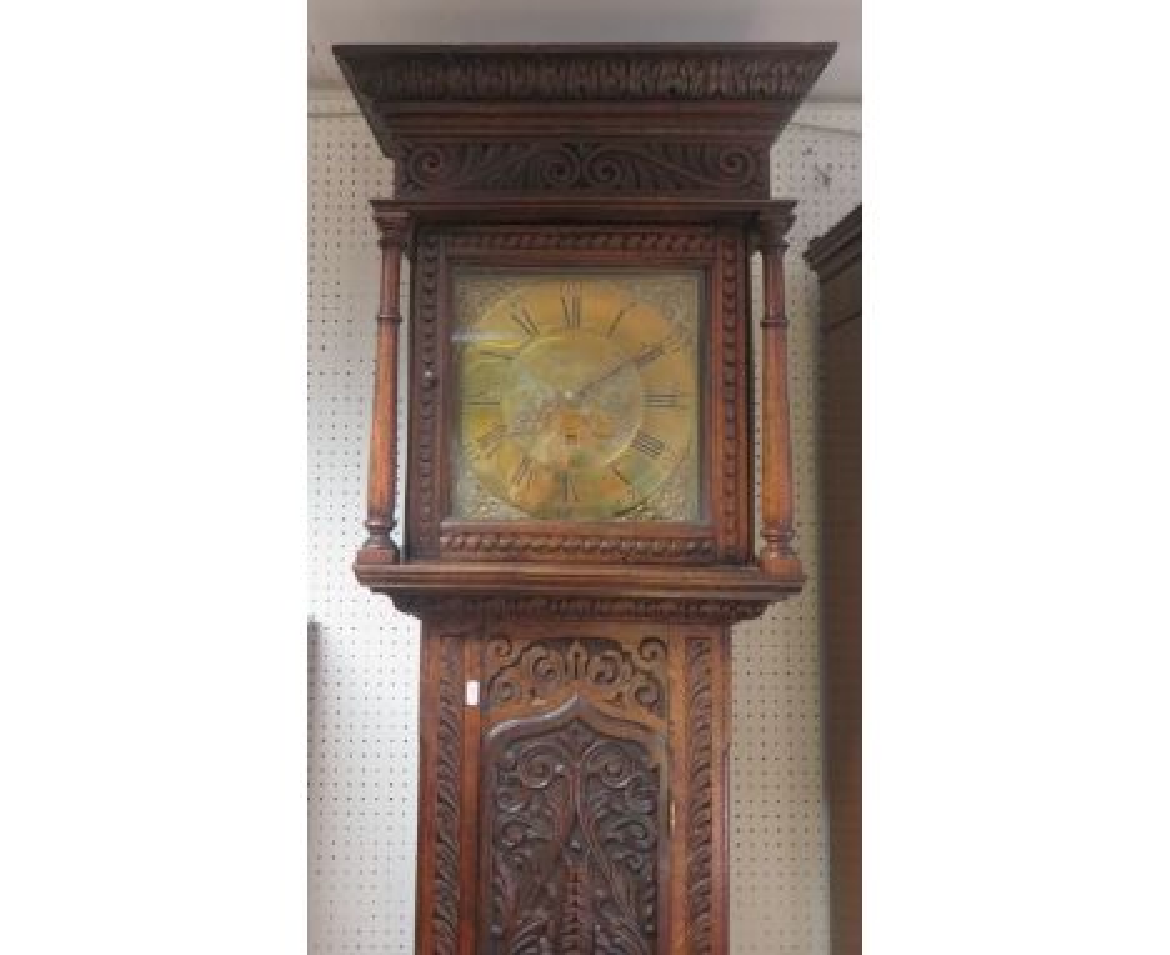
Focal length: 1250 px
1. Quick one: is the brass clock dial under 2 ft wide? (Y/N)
Y
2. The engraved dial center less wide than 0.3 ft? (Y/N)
N
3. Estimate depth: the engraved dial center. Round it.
5 ft
